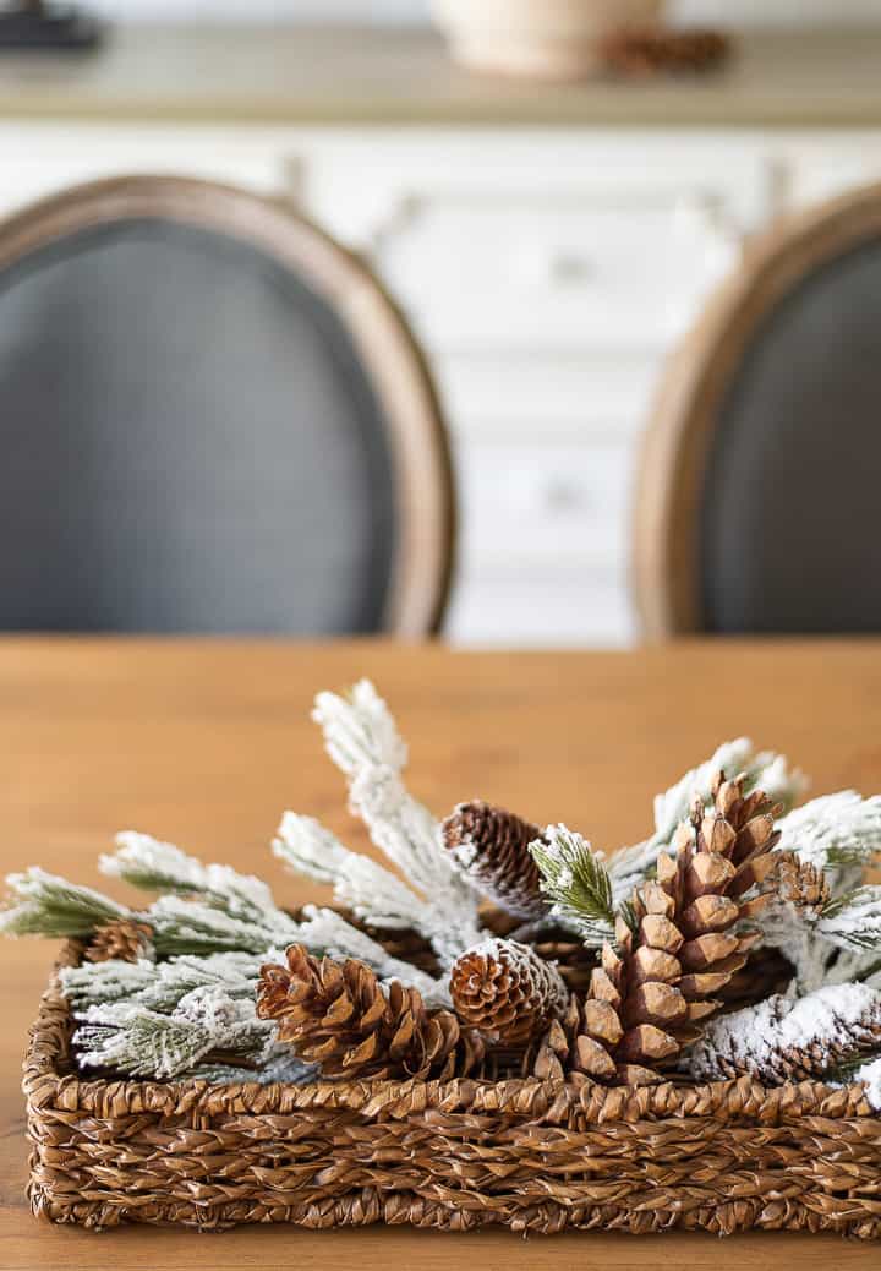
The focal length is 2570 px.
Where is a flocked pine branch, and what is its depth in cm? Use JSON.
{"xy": [398, 814], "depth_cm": 119.3}
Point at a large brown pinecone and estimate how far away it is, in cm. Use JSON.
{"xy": [673, 947], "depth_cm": 105.0}
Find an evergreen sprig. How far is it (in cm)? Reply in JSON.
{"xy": [576, 883], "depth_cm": 108.6}
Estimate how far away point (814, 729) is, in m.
1.680
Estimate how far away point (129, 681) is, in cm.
177.4
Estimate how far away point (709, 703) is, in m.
1.726
